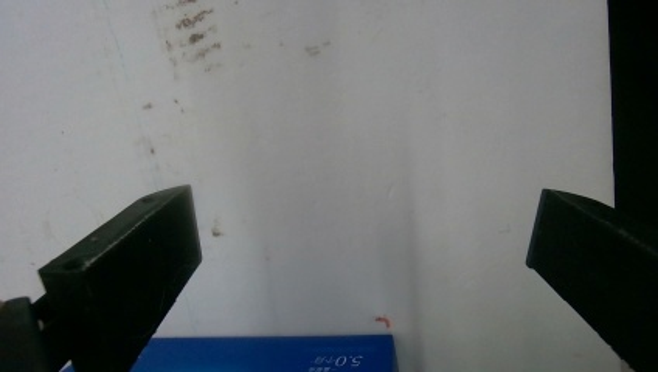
Operator: Can you measure the spot at pixel (83, 56) to the spot at pixel (22, 217) in centimetres? No need to be exact.
Robot: 15 cm.
Operator: I want to know how far the spot at pixel (112, 182) is from the camera. Measure in centimetres. No need to be exact.
Robot: 26 cm.
Operator: Is it the spot at pixel (613, 55) or the spot at pixel (290, 344) that's closer to the camera?
Robot: The spot at pixel (613, 55).
Operator: Pick the nearer of the spot at pixel (335, 101) and the spot at pixel (22, 217).
Robot: The spot at pixel (335, 101).
Operator: Distance of the spot at pixel (112, 182) relative to the spot at pixel (335, 101) in centimetres? No need to be exact.
Robot: 18 cm.
Operator: Tell me how far into the scene the spot at pixel (83, 56) sits, measured from the camera. Measure in centimetres. No need to be exact.
Robot: 24 cm.
Operator: Is the spot at pixel (284, 281) less than 61 cm away from where the picture was taken? True or false?
Robot: True.
